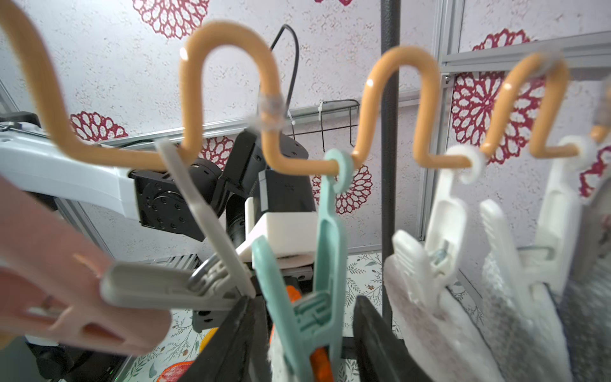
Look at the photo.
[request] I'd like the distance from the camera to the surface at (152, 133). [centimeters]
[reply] 54.4 centimetres
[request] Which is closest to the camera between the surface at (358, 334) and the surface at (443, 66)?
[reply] the surface at (358, 334)
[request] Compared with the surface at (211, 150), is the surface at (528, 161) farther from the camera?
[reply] no
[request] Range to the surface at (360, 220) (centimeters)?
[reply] 65.5 centimetres
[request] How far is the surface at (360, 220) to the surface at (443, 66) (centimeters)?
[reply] 41.0 centimetres
